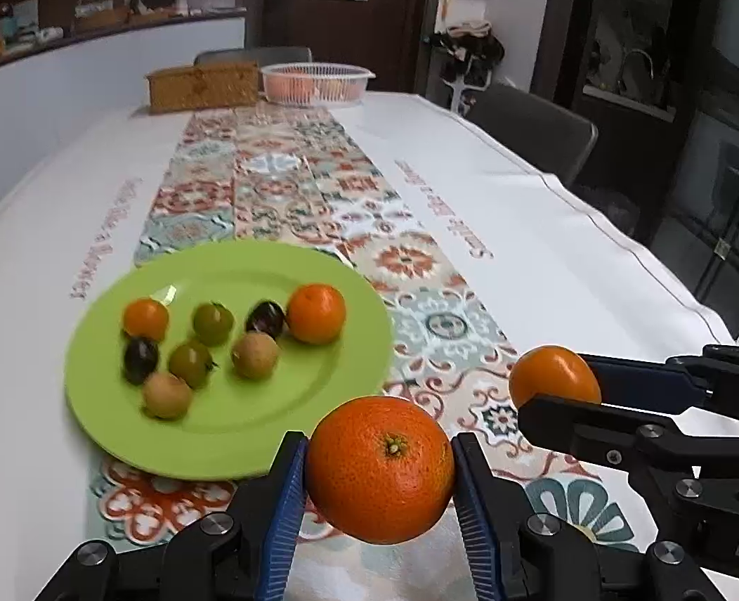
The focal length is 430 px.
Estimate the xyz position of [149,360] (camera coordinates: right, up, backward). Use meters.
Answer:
(-0.132, -0.034, -0.233)

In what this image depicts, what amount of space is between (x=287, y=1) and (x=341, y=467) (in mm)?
2418

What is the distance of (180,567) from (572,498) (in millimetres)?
220

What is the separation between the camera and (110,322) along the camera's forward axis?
265 mm

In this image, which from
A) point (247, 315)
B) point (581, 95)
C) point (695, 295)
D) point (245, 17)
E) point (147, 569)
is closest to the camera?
point (147, 569)

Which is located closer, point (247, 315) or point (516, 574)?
point (516, 574)

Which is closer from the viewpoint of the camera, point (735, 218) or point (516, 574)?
point (516, 574)

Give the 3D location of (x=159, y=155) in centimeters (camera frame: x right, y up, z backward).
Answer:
(-33.0, 23.3, -59.8)

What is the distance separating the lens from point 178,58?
59.06 inches

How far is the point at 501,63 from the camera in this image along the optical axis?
188.5 cm

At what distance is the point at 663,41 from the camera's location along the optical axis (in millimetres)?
2109

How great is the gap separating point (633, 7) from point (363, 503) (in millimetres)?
3214

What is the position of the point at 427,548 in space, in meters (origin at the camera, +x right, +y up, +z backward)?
(0.028, -0.119, -0.182)

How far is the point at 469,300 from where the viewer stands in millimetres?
349

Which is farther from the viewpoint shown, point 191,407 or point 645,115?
point 645,115

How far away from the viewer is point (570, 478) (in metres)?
0.218

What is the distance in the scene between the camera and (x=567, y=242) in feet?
1.534

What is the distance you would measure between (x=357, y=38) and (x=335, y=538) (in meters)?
2.445

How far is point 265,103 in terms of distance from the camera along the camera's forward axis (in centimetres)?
89.9

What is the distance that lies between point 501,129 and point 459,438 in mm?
825

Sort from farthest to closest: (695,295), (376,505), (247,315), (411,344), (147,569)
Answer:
(695,295)
(411,344)
(247,315)
(376,505)
(147,569)

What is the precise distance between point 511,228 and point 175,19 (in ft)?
5.732

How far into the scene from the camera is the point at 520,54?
1.738 m
